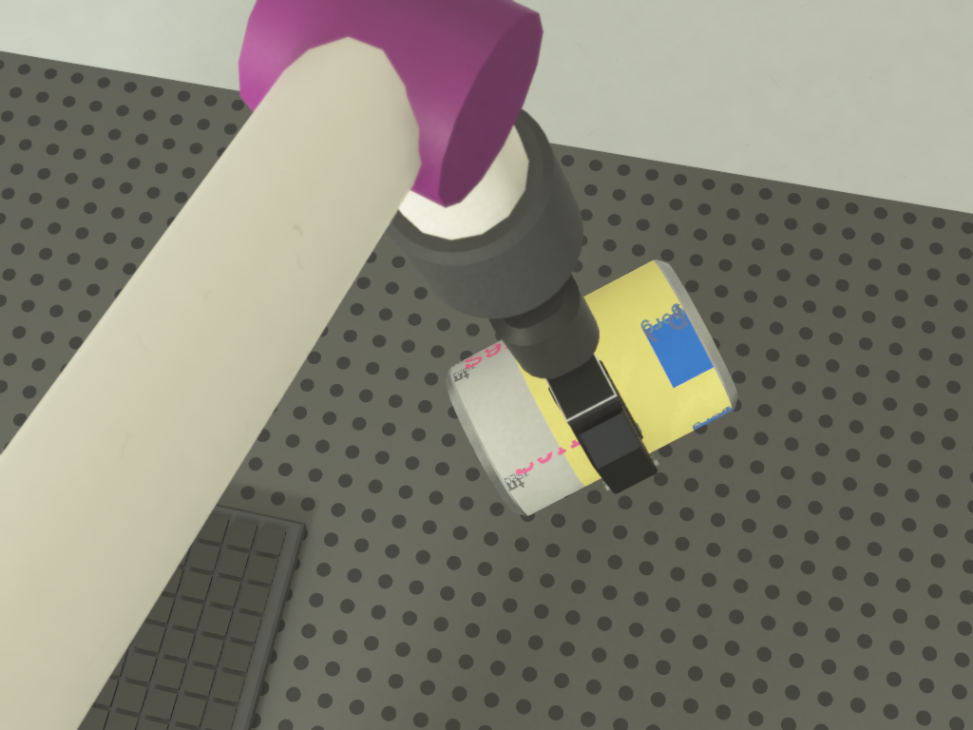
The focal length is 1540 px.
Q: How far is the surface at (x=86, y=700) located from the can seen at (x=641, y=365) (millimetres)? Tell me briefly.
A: Best guess: 377 mm.
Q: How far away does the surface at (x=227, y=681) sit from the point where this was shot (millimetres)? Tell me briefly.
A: I'd estimate 951 mm.
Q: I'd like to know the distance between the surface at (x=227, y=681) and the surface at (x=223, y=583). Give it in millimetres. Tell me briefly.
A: It comes to 63 mm.
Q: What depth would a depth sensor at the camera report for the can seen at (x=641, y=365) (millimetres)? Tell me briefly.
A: I'd say 640 mm.
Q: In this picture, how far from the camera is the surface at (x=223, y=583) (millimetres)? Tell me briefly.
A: Approximately 974 mm.
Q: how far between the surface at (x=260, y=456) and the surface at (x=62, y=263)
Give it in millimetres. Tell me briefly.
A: Somewhere around 205 mm.
